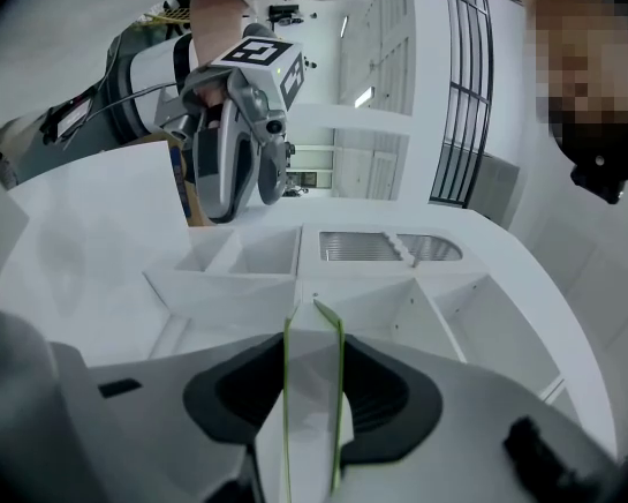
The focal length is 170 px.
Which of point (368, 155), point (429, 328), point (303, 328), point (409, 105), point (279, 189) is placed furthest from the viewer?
point (368, 155)

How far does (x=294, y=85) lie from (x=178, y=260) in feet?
2.332

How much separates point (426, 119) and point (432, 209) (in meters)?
1.054

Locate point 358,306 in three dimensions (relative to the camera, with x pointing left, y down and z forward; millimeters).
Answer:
(-130, 158, 484)

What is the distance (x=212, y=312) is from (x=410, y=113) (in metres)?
2.409

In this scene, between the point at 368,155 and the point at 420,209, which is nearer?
the point at 420,209

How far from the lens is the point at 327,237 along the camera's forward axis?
0.594 metres

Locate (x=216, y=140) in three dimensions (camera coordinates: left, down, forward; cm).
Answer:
(8.0, -9.1, 11.7)

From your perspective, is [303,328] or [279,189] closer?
[303,328]

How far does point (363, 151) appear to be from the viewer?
3192 millimetres

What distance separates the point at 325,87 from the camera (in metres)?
4.438

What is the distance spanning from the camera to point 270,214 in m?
1.438

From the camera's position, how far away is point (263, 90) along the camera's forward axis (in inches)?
5.01

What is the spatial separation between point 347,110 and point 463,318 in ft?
6.360

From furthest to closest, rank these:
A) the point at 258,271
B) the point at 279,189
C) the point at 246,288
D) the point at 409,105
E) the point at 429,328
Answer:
the point at 409,105, the point at 279,189, the point at 258,271, the point at 246,288, the point at 429,328

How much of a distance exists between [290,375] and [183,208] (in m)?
1.086

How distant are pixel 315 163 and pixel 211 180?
607.7 cm

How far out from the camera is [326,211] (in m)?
1.545

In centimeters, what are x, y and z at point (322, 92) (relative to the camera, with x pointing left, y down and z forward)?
(-27.7, -521.6, 454.5)

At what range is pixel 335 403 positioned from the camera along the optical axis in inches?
3.22

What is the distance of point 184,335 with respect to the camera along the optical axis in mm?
498

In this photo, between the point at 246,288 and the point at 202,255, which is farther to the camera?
the point at 202,255

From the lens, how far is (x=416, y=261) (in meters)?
0.446
